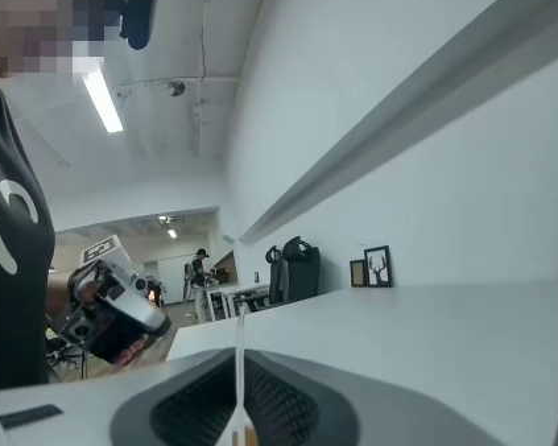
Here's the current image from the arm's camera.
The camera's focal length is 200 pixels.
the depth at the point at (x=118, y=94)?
The camera is separated from the point at (x=118, y=94) by 166.4 centimetres.
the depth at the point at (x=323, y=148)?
The camera is separated from the point at (x=323, y=148) by 101.6 centimetres.
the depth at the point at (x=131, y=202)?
The camera is separated from the point at (x=131, y=202) by 266.3 centimetres.
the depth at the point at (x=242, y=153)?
The camera is separated from the point at (x=242, y=153) by 229.0 centimetres.
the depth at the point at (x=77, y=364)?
The camera is separated from the point at (x=77, y=364) by 144.5 centimetres.
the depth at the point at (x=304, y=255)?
The camera is separated from the point at (x=304, y=255) by 131.6 centimetres.
